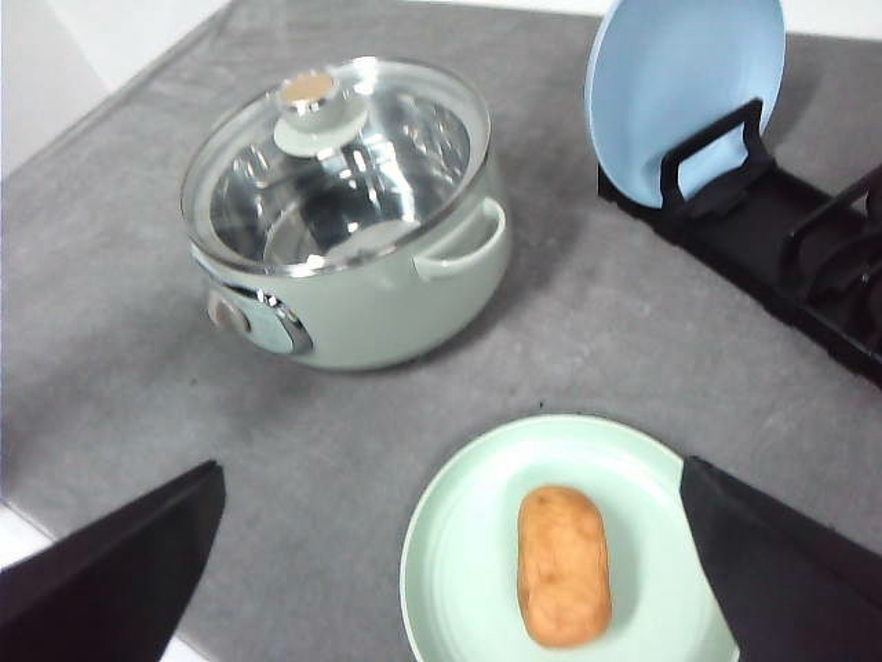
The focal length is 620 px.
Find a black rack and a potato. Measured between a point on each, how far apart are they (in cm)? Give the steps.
Black rack: pixel (816, 272), depth ≈ 46.2 cm
Potato: pixel (565, 599), depth ≈ 33.6 cm
Gap across the image ≈ 27.9 cm
Depth gap = 46.2 − 33.6 = 12.6 cm
Total distance = √(gap across the image² + depth gap²) = √(27.9² + 12.6²) = 30.6 cm
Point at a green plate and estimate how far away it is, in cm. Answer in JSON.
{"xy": [460, 613], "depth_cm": 38.5}
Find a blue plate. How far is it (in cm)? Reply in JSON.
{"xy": [675, 65], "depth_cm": 50.9}
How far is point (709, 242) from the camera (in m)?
0.501
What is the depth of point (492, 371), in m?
0.491
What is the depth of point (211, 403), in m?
0.523
